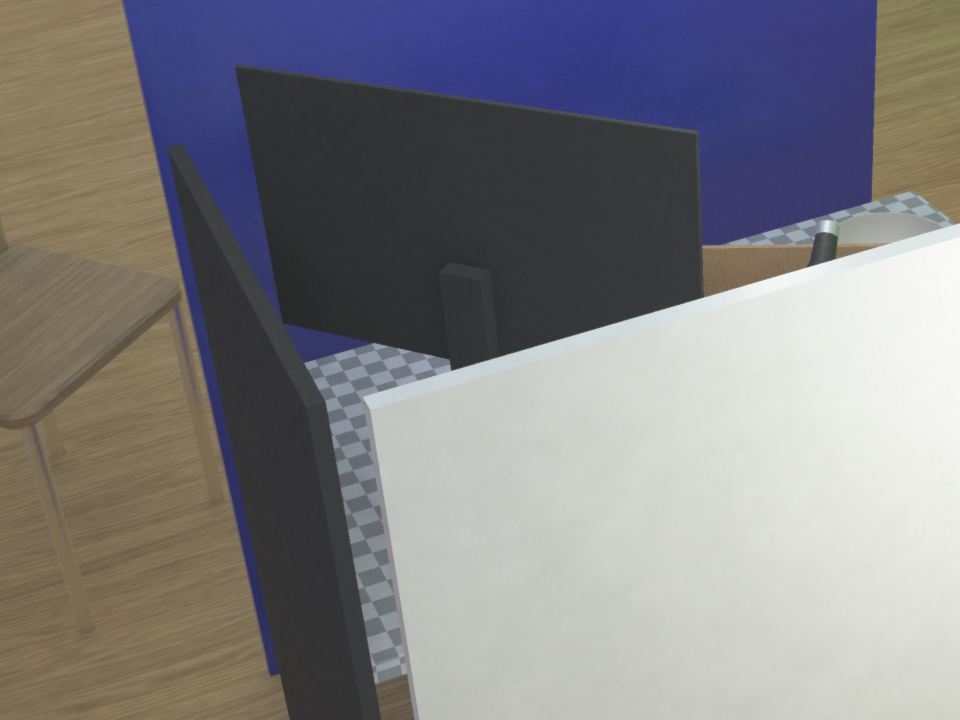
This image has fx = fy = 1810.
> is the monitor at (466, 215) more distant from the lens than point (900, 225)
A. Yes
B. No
B
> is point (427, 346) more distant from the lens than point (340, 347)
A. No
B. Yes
A
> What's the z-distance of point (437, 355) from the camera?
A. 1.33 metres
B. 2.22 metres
B
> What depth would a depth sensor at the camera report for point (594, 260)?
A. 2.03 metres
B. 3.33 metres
A
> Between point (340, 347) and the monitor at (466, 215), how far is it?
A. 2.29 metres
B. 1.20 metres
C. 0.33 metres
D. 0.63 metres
D
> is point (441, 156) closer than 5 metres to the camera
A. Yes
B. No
A
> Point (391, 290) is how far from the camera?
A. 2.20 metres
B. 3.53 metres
A
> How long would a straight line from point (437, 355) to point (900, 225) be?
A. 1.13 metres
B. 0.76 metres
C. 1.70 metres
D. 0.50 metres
B
